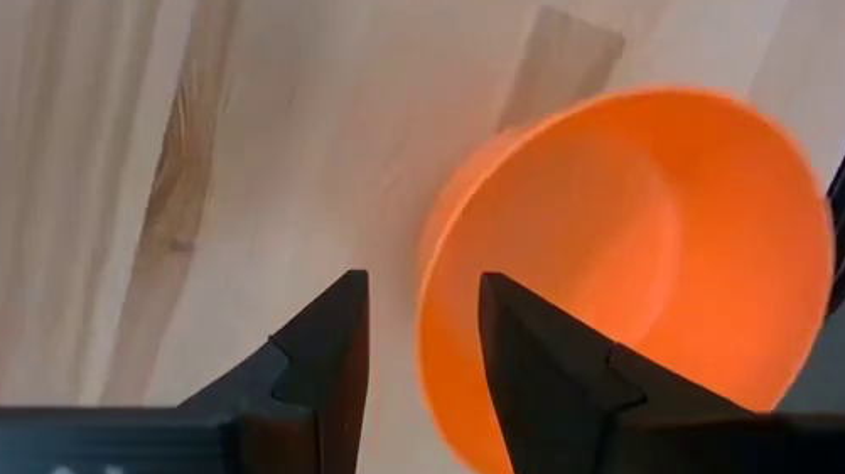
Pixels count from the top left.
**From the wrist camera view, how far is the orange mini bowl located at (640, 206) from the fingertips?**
Estimated at 100 millimeters.

